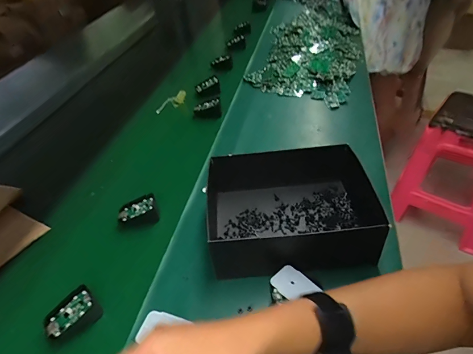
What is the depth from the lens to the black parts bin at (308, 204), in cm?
50.8
